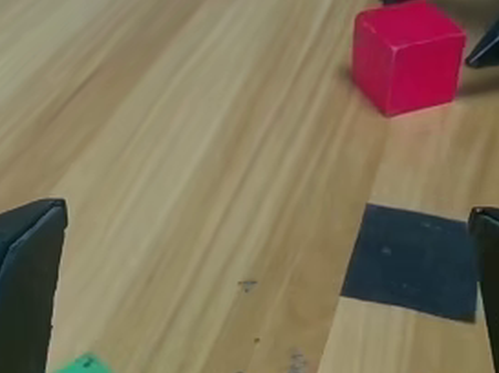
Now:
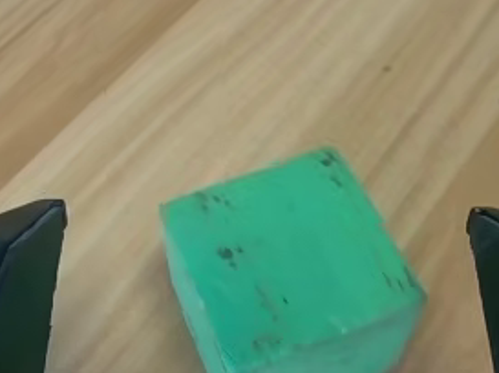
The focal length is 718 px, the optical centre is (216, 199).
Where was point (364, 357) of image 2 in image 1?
out of view
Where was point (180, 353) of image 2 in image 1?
out of view
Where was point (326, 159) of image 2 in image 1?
[87, 362]
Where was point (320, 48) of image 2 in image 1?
[97, 274]
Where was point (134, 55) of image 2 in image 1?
out of view
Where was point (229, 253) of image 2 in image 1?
out of view
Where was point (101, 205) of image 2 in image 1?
out of view
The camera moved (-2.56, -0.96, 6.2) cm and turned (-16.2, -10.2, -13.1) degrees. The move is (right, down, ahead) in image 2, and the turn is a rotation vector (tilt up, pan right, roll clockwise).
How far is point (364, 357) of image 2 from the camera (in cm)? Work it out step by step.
In image 1: out of view, so can't triangulate
Estimated depth ≈ 14.6 cm
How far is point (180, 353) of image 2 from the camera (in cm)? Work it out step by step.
In image 1: out of view, so can't triangulate
Estimated depth ≈ 16.9 cm
